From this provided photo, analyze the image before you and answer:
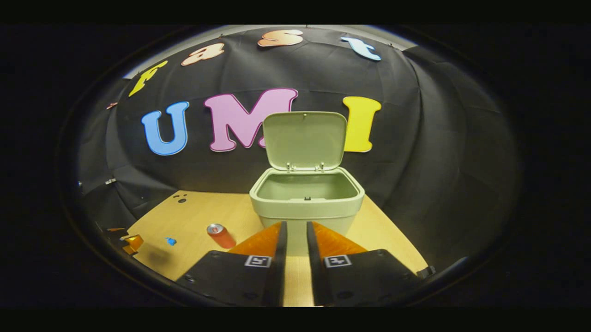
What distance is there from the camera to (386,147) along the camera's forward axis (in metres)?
0.619

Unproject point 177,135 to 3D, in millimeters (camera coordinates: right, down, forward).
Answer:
(-538, -178, 481)

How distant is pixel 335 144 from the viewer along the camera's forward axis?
0.388 m

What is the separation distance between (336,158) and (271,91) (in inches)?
14.08

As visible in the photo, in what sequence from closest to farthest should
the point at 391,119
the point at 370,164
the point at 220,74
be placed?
1. the point at 220,74
2. the point at 391,119
3. the point at 370,164

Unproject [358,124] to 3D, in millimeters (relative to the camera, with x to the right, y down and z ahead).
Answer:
(263, -219, 543)

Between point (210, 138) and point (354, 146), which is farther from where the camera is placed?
point (354, 146)

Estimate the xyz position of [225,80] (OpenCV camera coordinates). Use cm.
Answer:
(-27.1, -39.4, 41.5)

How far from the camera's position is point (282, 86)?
45.2 centimetres

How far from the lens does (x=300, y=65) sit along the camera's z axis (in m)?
0.409

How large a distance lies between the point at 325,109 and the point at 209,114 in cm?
46.0

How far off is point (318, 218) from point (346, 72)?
58.6 cm

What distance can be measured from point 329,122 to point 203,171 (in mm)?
650

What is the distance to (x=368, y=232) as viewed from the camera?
456mm

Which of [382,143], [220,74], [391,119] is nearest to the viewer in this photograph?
[220,74]

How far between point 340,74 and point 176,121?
2.371 feet

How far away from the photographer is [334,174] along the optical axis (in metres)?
0.411

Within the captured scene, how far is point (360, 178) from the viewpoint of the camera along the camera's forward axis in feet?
2.382

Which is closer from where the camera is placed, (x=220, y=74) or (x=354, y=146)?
(x=220, y=74)

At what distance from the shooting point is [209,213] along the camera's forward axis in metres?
0.589

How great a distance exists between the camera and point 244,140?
55.3cm

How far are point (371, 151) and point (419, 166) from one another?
14.66 inches
